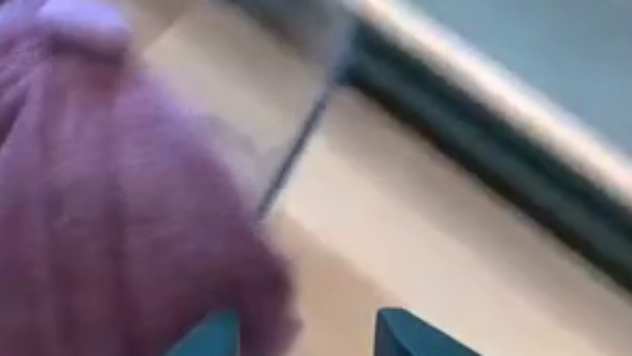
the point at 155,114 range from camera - 13.3 cm
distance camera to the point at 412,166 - 26.9 cm
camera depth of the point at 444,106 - 26.8 cm
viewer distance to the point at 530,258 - 26.1 cm
